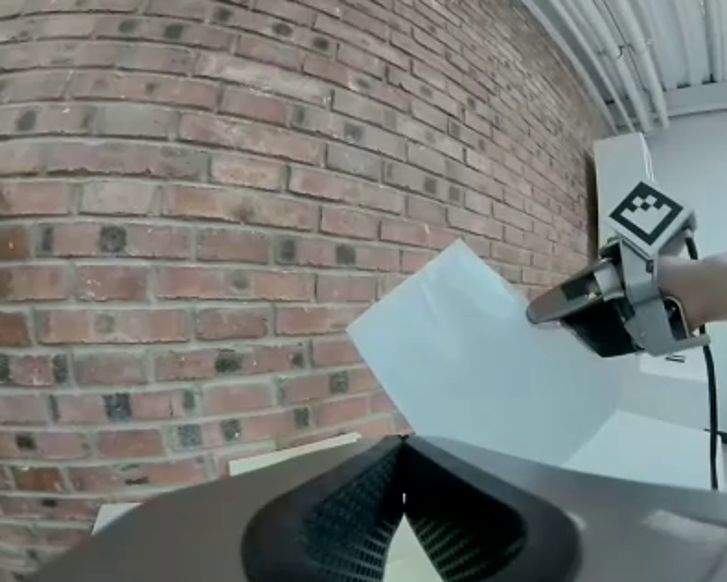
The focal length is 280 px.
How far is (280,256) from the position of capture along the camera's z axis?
0.46m

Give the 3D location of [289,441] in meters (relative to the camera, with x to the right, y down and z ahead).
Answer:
(-0.140, 0.269, 0.464)

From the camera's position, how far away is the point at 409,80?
1.860 ft

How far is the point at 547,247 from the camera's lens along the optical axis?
2.978 feet

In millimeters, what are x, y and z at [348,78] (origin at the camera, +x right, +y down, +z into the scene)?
(-42, -432, 495)

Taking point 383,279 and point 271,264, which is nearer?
point 271,264

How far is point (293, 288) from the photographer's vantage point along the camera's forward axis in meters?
0.47

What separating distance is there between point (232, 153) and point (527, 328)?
0.49 m

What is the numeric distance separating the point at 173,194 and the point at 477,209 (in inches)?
26.36

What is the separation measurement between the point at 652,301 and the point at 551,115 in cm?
126.0

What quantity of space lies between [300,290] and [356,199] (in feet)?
0.65

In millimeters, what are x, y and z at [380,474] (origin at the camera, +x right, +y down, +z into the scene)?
(4, 65, 87)

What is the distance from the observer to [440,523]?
2.98 inches

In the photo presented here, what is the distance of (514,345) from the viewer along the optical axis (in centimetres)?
27.3

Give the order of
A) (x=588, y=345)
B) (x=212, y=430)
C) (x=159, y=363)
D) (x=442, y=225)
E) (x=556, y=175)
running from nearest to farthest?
1. (x=588, y=345)
2. (x=159, y=363)
3. (x=212, y=430)
4. (x=442, y=225)
5. (x=556, y=175)

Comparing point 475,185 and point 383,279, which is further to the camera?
point 475,185

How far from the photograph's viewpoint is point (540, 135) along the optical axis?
884mm

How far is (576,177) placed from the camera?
1079mm

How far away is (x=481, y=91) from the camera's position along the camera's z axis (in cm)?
69.9

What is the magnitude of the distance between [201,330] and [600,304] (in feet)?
1.70

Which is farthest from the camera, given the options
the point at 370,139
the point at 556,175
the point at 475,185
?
the point at 556,175

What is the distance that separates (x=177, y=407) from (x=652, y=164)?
2094 mm

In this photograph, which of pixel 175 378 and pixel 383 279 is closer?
pixel 175 378
